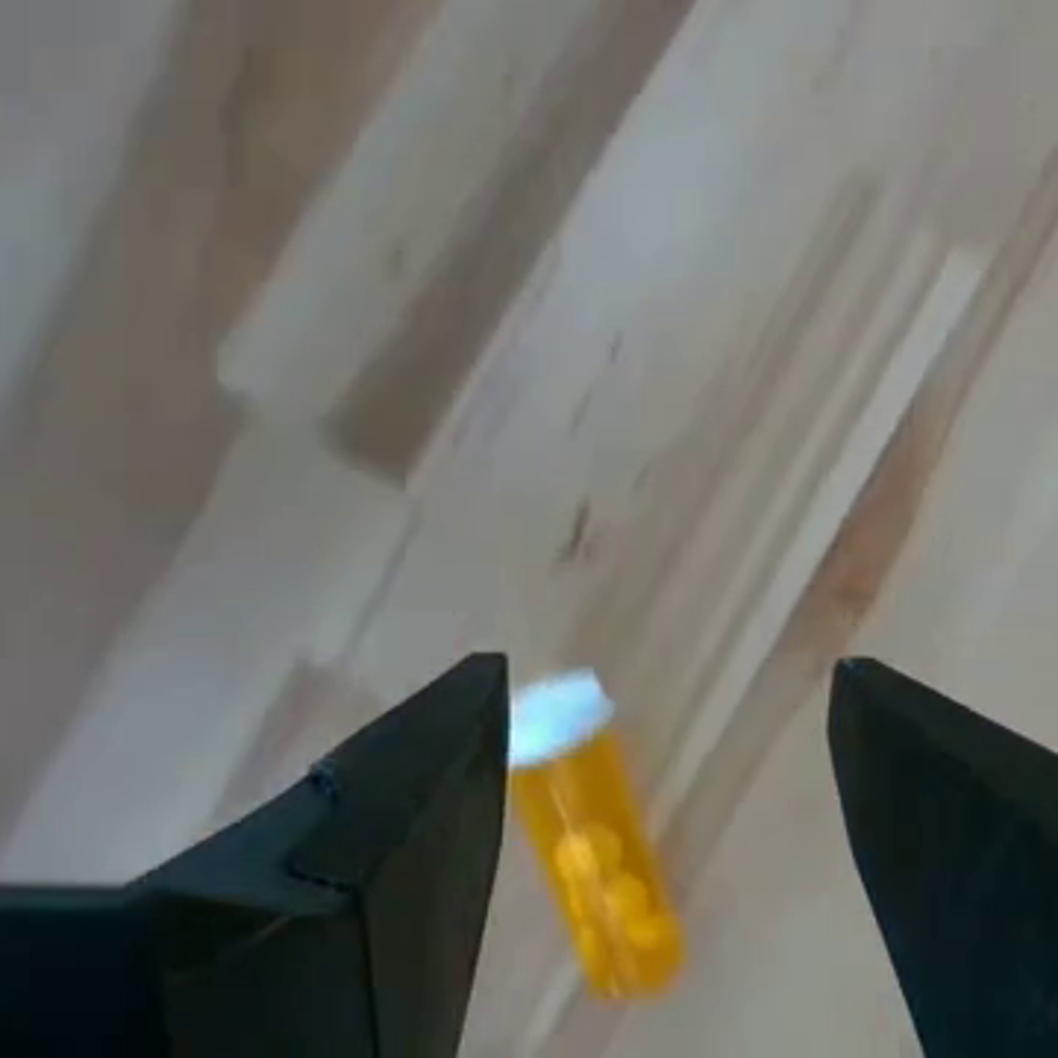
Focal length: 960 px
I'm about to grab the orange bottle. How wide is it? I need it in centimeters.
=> ~2.3 centimeters.
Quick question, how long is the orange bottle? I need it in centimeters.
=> ~6.8 centimeters.
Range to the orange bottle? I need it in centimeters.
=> ~19.2 centimeters.
